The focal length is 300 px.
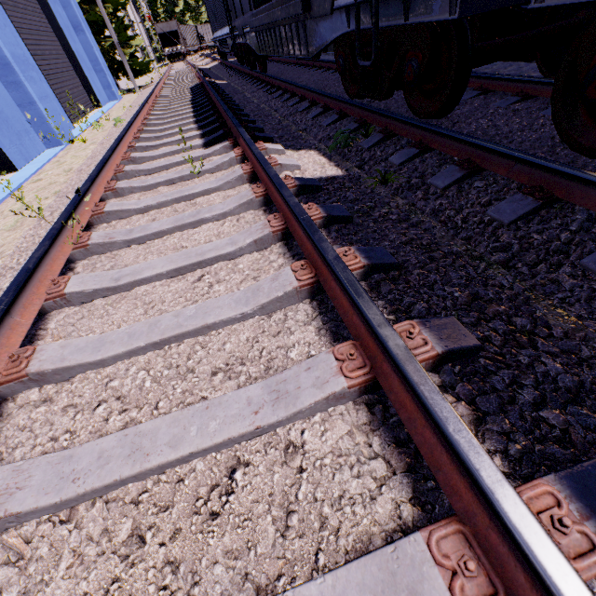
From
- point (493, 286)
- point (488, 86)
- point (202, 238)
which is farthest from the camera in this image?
point (488, 86)

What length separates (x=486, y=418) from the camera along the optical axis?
1233mm

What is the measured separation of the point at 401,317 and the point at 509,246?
3.62 feet

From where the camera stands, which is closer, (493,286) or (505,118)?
(493,286)

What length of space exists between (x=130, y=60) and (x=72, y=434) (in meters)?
42.0

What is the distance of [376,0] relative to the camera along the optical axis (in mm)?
3188

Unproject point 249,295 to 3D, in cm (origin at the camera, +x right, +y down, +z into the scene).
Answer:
(-32, -2, 196)

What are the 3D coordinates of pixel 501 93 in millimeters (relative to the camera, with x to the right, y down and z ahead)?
(3147, -3162, 4609)

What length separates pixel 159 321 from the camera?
1924 mm

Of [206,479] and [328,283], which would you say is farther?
[328,283]

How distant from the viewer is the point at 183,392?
63.3 inches

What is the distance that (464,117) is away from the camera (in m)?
4.07

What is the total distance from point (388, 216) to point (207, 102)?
7942 mm

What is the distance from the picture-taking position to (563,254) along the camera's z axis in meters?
1.93

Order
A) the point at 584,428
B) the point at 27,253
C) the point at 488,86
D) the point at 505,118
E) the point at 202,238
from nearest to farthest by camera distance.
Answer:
the point at 584,428
the point at 202,238
the point at 27,253
the point at 505,118
the point at 488,86

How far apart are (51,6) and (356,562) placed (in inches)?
762

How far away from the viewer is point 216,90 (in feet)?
30.3

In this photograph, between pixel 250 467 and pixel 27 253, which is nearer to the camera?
pixel 250 467

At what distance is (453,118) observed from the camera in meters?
4.10

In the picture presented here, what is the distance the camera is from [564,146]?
2924 millimetres

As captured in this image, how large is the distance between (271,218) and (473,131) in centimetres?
291

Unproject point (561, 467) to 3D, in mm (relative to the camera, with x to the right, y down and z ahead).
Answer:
(959, 619, 1086)

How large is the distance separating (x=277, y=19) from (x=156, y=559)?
787cm
